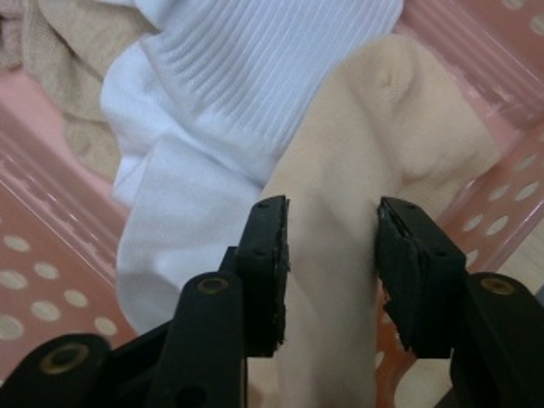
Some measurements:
Q: Locate a ribbed white sock with one point.
A: (221,94)
Q: Is the separation between the basket wall @ (534,135) and the camera under 9.5 centimetres? (Y/N)
A: N
Q: What distance separates the beige sock @ (381,109) from the camera? A rough figure will do. Don't use digits.
A: thirteen centimetres
